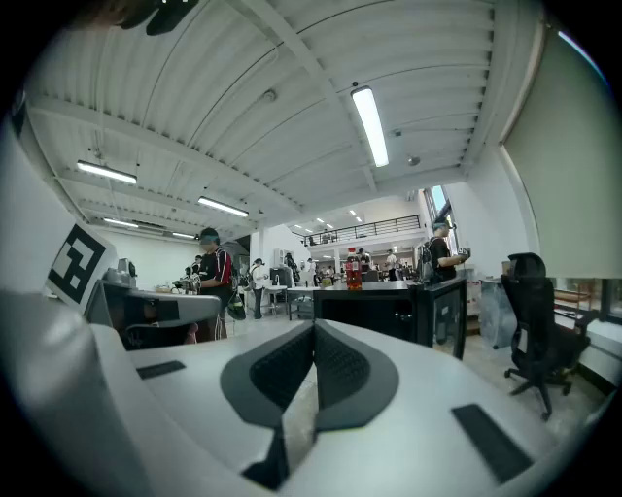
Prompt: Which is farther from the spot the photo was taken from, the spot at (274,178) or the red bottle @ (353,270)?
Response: the spot at (274,178)

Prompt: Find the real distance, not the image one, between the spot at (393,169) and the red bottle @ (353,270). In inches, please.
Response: 106.4 in

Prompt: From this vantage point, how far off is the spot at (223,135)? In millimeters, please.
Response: 1467 mm

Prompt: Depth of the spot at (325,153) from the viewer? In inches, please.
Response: 79.0 in

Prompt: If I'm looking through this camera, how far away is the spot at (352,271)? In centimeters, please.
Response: 55.4 cm

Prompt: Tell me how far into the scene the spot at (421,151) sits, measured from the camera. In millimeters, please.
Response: 1813 mm

